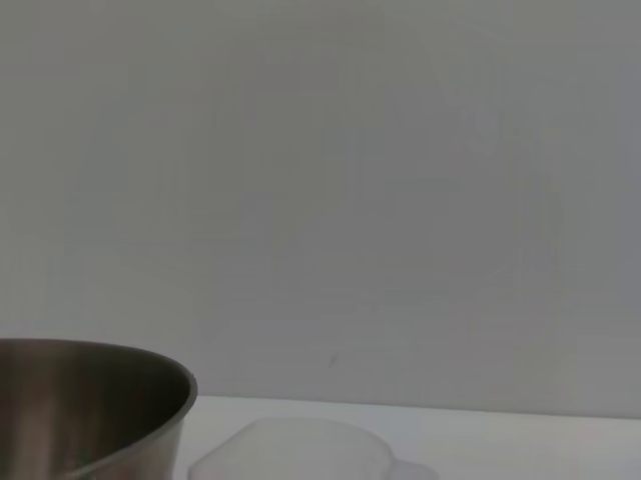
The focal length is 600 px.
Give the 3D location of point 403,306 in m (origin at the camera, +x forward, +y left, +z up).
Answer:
(0.490, -0.061, -0.053)

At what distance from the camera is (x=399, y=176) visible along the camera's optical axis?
0.477 m

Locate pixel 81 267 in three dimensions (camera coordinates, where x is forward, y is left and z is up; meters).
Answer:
(0.531, 0.214, -0.023)

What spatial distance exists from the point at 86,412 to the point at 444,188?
297 millimetres

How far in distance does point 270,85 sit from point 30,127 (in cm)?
21.2

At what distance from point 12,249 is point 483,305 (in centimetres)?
40.7

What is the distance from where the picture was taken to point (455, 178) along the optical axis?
471mm

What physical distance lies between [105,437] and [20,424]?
0.050 meters

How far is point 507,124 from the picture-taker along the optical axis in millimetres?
459

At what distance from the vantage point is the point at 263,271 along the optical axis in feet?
1.657

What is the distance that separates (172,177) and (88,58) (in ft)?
0.390

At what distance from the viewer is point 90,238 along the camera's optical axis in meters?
0.526

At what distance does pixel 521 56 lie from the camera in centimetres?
45.1

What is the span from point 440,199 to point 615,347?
0.574ft

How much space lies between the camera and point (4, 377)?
32.0 cm

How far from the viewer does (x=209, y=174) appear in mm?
501

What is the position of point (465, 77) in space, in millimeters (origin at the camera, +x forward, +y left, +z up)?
(459, -104, 124)

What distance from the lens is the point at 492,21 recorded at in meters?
0.450
